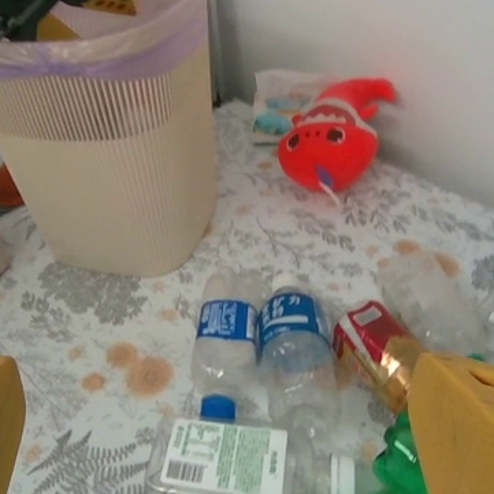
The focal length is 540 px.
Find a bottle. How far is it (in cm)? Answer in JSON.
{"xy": [299, 377], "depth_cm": 44.5}
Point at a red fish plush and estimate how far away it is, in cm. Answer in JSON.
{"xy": [331, 144], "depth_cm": 67.9}
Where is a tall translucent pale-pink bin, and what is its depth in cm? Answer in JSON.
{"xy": [97, 118], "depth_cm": 49.9}
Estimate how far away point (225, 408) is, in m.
0.45
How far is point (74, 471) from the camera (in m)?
0.46
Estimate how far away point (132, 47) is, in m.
0.46
